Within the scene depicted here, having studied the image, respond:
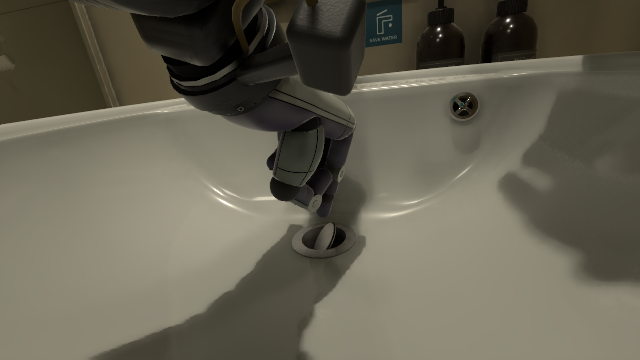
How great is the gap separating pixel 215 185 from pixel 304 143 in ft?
0.624

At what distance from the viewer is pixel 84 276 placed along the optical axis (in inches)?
7.68

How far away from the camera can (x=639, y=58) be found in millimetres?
173

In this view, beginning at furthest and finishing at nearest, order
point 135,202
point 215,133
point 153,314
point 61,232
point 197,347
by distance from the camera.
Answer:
point 215,133 > point 135,202 > point 61,232 > point 153,314 > point 197,347

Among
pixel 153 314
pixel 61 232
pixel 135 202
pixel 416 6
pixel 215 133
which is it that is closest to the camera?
pixel 153 314

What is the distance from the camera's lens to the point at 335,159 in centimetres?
24.0

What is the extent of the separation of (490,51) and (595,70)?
20.0cm

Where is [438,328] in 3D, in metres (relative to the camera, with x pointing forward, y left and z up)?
(0.152, -0.063, -0.079)

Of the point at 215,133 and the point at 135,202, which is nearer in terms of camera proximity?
the point at 135,202

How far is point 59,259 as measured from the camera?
0.197 metres

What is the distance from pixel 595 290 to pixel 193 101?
0.693ft

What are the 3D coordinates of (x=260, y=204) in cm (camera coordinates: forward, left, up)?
(32.4, 6.8, -2.8)

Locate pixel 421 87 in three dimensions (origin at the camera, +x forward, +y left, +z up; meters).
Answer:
(0.274, -0.098, 0.089)

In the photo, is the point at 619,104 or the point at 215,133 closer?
the point at 619,104

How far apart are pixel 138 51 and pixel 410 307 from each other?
0.595 meters

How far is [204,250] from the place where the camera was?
0.259 meters

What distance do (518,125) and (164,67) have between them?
54.8cm

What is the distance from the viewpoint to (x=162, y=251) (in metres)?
0.246

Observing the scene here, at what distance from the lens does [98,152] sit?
0.890ft

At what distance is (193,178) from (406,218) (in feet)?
0.788

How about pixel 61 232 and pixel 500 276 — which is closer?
pixel 500 276

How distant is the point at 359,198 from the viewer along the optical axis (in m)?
0.307

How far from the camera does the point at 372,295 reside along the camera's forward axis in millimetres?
193
